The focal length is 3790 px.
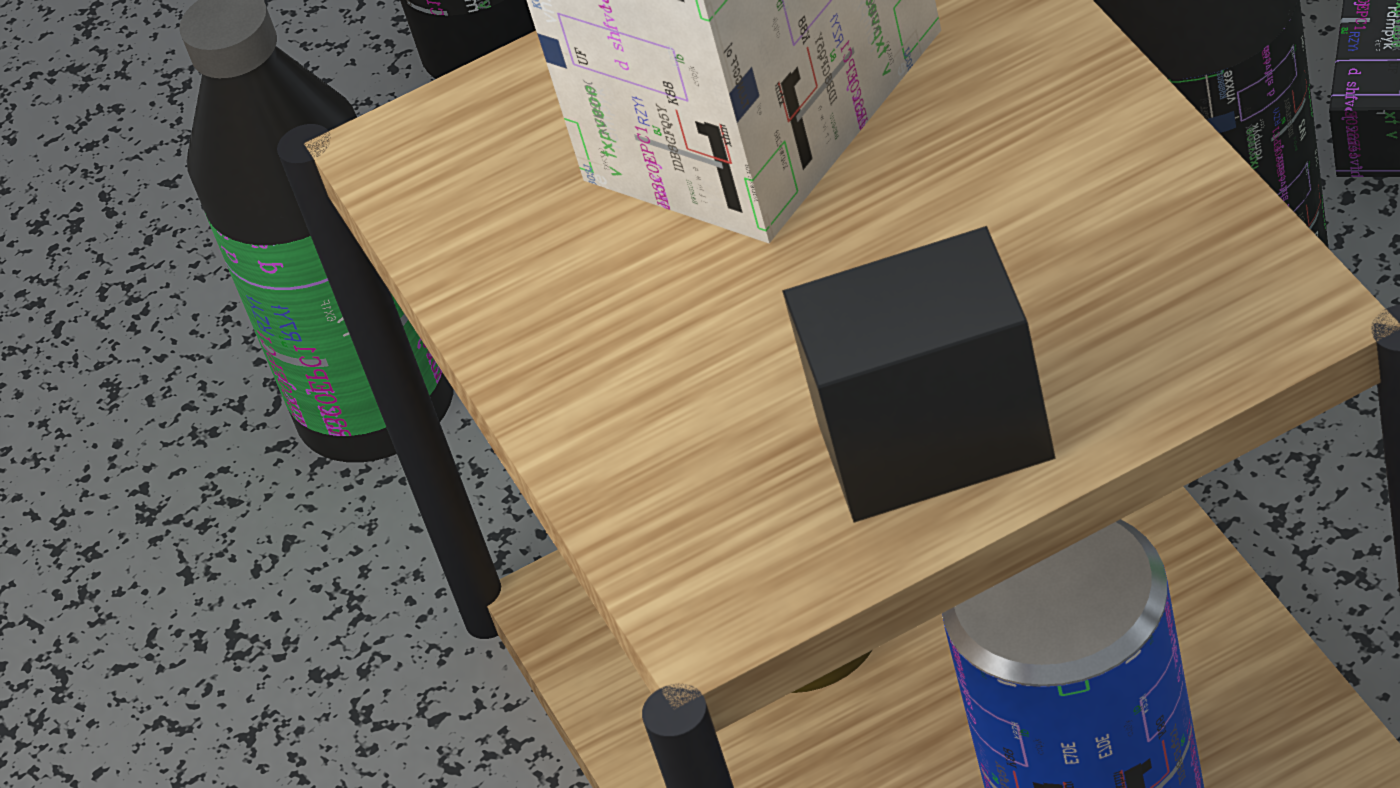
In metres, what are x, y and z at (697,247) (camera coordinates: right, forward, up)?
(-0.001, 1.085, 0.042)

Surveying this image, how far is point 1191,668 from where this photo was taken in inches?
48.09

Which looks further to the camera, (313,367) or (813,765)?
(313,367)

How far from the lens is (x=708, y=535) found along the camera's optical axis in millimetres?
1011

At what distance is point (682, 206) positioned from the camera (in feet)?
3.580

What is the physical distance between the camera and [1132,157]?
1074mm

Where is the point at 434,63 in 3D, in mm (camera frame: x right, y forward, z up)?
(-105, 1505, 131)

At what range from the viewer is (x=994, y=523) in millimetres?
994

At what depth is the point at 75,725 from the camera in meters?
1.324

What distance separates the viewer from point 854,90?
43.02 inches

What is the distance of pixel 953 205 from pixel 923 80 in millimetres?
54

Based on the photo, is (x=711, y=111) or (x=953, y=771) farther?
(x=953, y=771)

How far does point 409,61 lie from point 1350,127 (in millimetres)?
390

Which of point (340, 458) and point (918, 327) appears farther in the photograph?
point (340, 458)

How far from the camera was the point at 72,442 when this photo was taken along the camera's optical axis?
1.418 meters

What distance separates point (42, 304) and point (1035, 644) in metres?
0.534

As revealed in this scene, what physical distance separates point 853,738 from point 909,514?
24.2 centimetres
